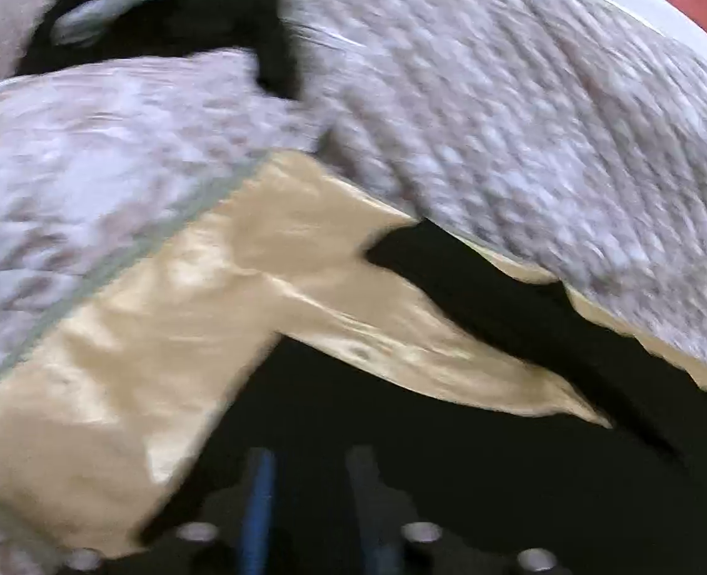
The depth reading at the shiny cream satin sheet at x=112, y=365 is 7.3 in.
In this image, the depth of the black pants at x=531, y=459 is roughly 8.3 in.
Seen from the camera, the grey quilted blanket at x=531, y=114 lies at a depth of 18.1 in.
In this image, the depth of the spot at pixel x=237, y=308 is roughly 10.1 in.
